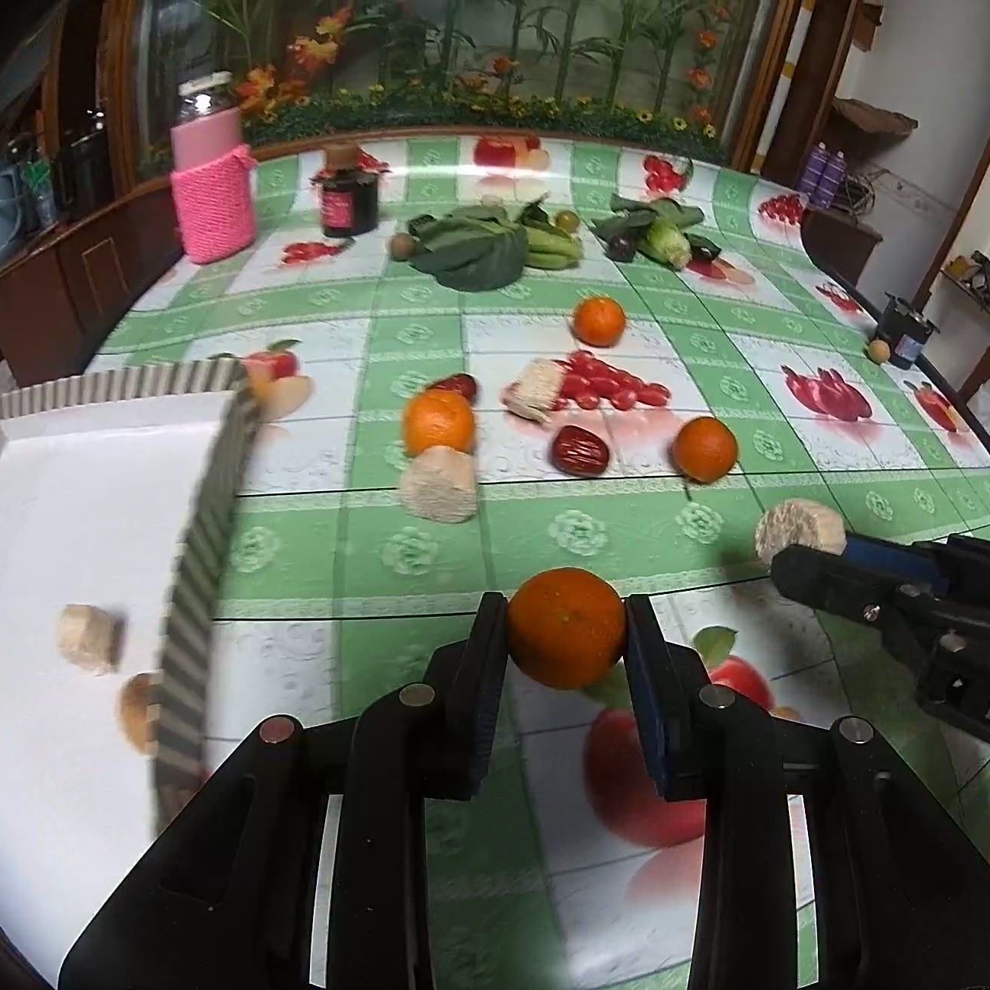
straight-line distance the dark red date at (x=581, y=450) to the dark jar at (x=346, y=193) (metres): 0.34
more distant: the round tabletop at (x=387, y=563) or the dark jar: dark jar
the leafy green vegetable distance from viewpoint (metres): 0.38
depth reading for the dark red date (metres): 0.20
the orange width across (metres): 0.03
the dark red date est. width (metres): 0.03
the orange depth (metres): 0.10
